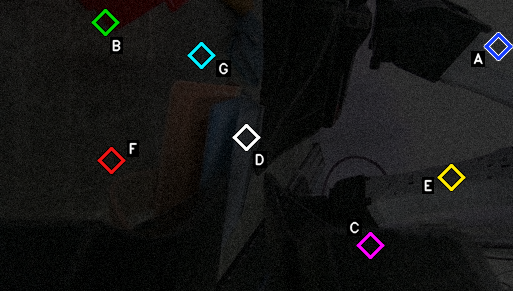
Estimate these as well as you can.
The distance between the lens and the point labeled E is 34 cm.
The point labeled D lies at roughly 17 cm from the camera.
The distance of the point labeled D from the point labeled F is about 12 cm.
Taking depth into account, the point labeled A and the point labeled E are 18 cm apart.
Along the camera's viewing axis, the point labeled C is 3 cm out.
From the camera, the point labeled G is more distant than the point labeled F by 13 cm.
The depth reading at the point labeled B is 22 cm.
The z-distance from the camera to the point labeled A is 22 cm.
